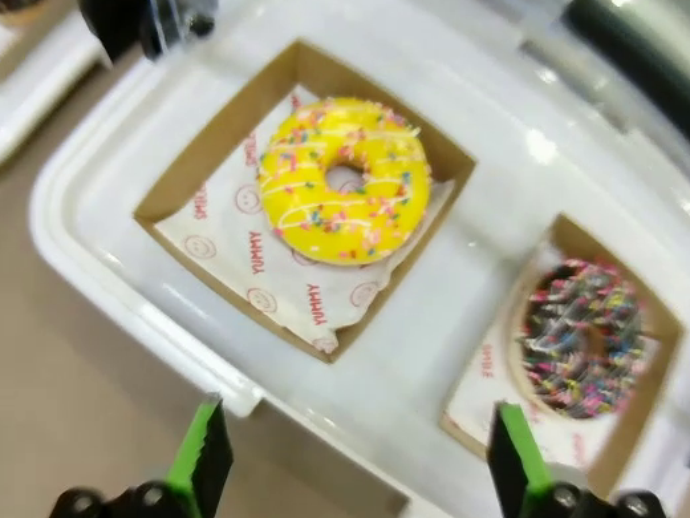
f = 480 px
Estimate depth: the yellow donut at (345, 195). 24.5 centimeters
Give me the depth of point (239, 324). 25.6 centimeters
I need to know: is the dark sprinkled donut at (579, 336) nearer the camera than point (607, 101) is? yes
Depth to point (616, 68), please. 9.9 centimeters
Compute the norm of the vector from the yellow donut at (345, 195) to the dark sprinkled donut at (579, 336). 14.8 centimeters
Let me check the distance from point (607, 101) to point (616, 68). 24.9 centimeters
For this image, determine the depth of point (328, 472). 25.3 centimeters
